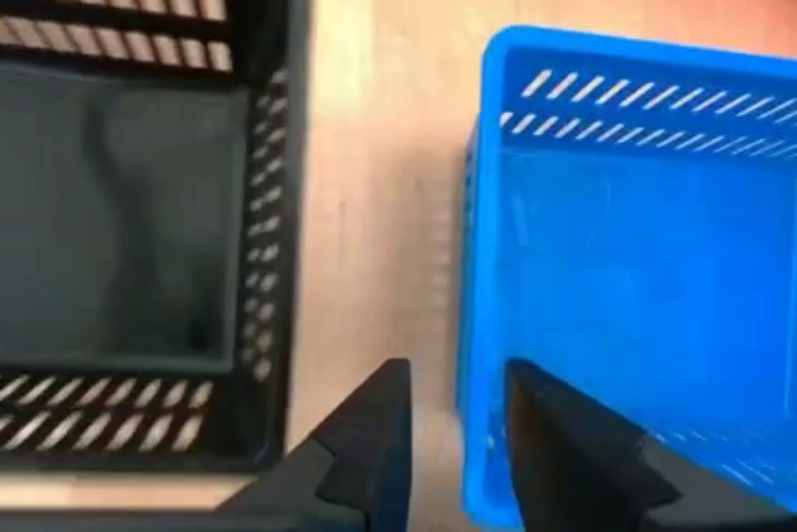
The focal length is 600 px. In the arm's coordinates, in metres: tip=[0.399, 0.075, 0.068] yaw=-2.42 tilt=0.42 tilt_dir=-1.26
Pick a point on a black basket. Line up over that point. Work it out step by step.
Black basket: pixel (41, 224)
Where the gripper would land: (381, 365)
Gap right in the picture: about -0.095 m
Gap up in the picture: about 0.040 m
Picture right, in the arm's axes = (cos(yaw), sin(yaw)) = (cos(-2.42), sin(-2.42)) = (-0.751, -0.661)
Picture up, in the arm's axes = (-sin(yaw), cos(yaw)) = (0.661, -0.751)
Move = gap right * picture right + gap up * picture up = -0.095 * (-0.751, -0.661) + 0.040 * (0.661, -0.751) = (0.098, 0.033) m
Goal = tip + move = (0.399, 0.075) + (0.098, 0.033) = (0.497, 0.108) m
Length of the move = sqrt(0.098^2 + 0.033^2) = 0.103 m
Lined up before moving (within 0.02 m)? 0.103 >= 0.02, so no
